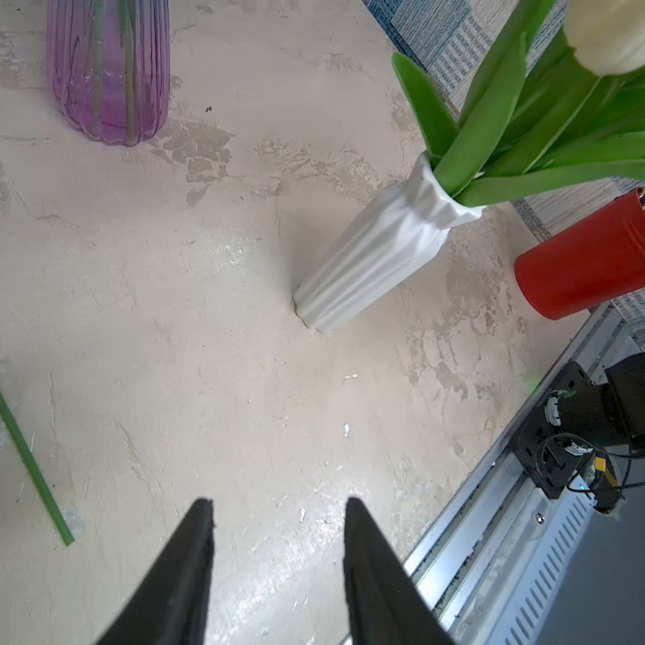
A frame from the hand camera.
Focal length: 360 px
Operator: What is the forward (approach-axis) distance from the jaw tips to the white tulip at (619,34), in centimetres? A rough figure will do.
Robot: 8 centimetres
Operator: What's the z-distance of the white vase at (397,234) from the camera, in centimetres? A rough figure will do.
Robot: 24 centimetres
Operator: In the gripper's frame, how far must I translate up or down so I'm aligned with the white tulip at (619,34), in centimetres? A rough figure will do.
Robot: 11 centimetres up
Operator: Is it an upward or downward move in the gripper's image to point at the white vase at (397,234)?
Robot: up
